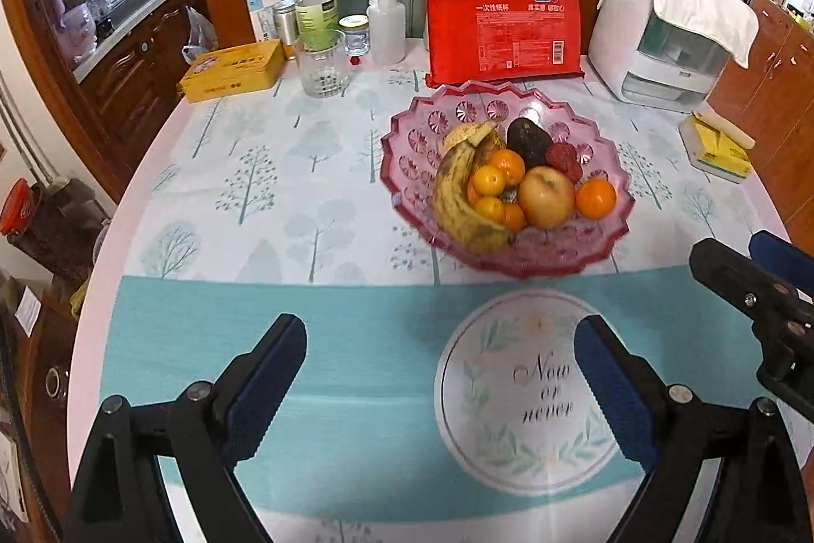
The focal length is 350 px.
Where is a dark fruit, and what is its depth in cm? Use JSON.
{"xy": [528, 138], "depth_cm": 36.4}
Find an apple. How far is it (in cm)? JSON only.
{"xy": [544, 192], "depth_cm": 34.1}
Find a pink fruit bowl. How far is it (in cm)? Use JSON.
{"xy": [559, 251], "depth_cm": 32.5}
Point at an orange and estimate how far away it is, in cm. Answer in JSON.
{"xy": [594, 200], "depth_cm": 32.7}
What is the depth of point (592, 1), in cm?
54.9
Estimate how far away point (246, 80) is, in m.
0.490
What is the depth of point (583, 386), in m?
0.289
